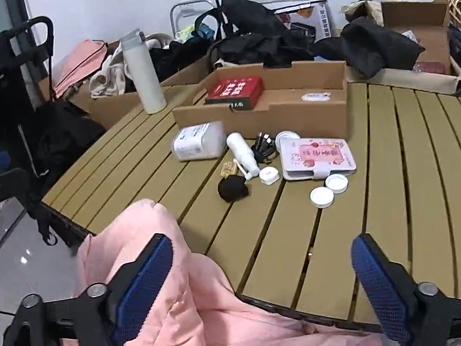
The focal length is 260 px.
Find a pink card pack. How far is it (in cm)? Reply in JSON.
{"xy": [312, 157], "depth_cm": 36.5}
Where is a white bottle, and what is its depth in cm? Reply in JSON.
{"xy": [135, 54], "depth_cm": 53.4}
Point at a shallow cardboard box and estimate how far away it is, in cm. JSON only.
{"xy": [282, 107], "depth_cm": 40.4}
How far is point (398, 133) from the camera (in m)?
0.420
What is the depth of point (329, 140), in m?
0.395
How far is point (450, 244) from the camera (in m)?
0.241
